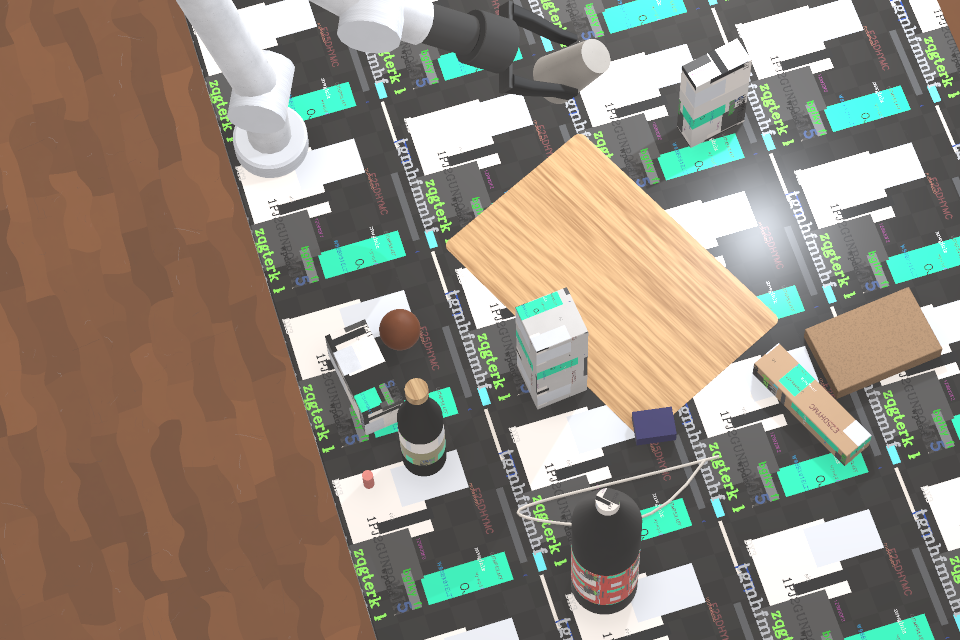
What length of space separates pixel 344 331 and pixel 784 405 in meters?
0.603

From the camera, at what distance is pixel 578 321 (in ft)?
11.978

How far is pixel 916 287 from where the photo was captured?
3.873 meters

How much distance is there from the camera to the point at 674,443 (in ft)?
12.426

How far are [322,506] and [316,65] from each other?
854 mm

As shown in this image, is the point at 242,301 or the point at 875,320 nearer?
the point at 875,320

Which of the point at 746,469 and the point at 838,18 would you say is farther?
the point at 838,18

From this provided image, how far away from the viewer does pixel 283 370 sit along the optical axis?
4674 mm

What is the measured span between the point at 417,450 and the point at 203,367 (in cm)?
106.2

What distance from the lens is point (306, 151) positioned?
3971 mm

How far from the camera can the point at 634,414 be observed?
3.781 meters

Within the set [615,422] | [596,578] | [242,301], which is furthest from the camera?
[242,301]

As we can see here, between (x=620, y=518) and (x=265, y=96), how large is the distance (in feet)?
2.606

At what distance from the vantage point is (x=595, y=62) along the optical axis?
11.922 ft

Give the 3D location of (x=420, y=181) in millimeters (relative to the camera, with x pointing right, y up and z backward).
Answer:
(-84, 195, -3960)

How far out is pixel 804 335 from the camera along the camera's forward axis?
3839mm

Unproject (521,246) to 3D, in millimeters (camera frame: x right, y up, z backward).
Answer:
(58, 102, -3913)
